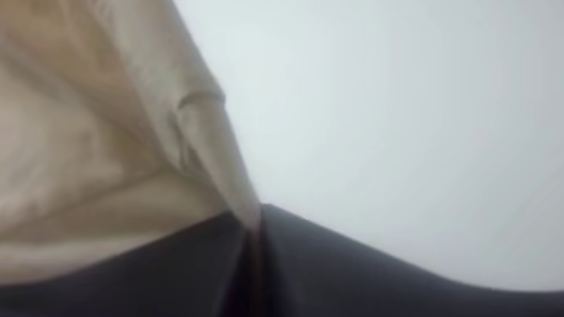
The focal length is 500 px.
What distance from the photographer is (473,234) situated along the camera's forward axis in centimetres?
61.3

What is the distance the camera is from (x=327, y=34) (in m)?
0.81

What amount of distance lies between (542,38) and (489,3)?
10.4 centimetres

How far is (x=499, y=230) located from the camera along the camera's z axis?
23.53 inches

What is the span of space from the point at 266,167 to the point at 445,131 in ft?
0.92

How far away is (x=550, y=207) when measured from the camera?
0.57m

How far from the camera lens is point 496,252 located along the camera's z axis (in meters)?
0.59

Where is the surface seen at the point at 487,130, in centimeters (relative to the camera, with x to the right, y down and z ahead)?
(28.1, -3.2, 64.3)

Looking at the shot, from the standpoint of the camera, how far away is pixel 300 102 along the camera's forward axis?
795 millimetres

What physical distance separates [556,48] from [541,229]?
256 millimetres

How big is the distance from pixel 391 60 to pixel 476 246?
1.013 feet

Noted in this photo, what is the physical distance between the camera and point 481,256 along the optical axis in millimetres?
598

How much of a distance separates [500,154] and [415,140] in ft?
0.41

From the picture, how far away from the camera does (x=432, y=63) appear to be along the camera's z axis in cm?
70.9

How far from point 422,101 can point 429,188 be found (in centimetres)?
12.9

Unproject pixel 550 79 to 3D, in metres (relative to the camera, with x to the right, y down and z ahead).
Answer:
(0.374, -0.098, 0.618)

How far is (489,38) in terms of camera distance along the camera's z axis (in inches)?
26.64

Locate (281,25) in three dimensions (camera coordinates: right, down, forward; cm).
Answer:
(-0.1, -23.3, 85.7)
